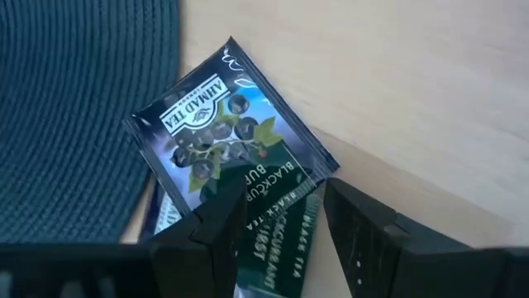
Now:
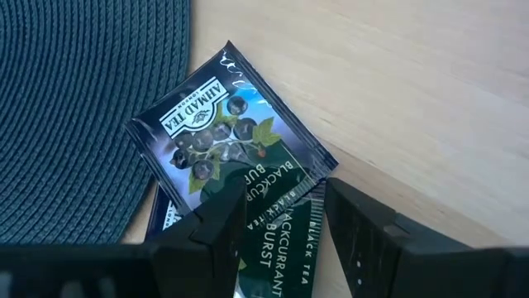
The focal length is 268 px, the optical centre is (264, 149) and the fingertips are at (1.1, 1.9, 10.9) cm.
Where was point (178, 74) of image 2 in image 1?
[169, 64]
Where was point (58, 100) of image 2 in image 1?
[48, 98]
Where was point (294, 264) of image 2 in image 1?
[287, 257]
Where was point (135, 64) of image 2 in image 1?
[124, 57]
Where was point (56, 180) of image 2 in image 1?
[52, 178]
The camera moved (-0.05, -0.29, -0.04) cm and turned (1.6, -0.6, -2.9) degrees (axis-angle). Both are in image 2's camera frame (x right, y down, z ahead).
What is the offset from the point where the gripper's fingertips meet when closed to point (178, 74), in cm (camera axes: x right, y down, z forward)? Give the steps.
Match in image 1: (169, 64)
Lens distortion: small
Without the rotation = (169, 64) rotated by (-1.6, 0.6, 2.9) degrees = (177, 68)
Parallax in y = 68 - 74 = -6 px, too small to triangulate
Depth ≈ 13.2 cm
Right of the camera = (x - centre x) * depth / focal length = (178 - 264) * 13.2 / 268 = -4.2 cm
Down from the camera = (y - centre y) * depth / focal length = (74 - 149) * 13.2 / 268 = -3.7 cm
From the fingertips = (right, down, depth) - fingertips = (-4.2, -3.7, 13.2) - (1.1, 1.9, 10.9) = (-5.3, -5.6, 2.3) cm
Between the fingers? no
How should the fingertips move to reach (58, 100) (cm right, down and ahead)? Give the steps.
Match in image 1: (48, 98)
Lens distortion: small
Without the rotation = (48, 98) rotated by (-1.6, 0.6, 2.9) degrees = (56, 95)
Parallax in y = 95 - 100 = -5 px, too small to triangulate
Depth ≈ 15.0 cm
Right of the camera ≈ -11.7 cm
Down from the camera ≈ -2.8 cm
From the fingertips = (right, down, depth) - fingertips = (-11.7, -2.8, 15.0) - (1.1, 1.9, 10.9) = (-12.8, -4.7, 4.1) cm
Between the fingers? no
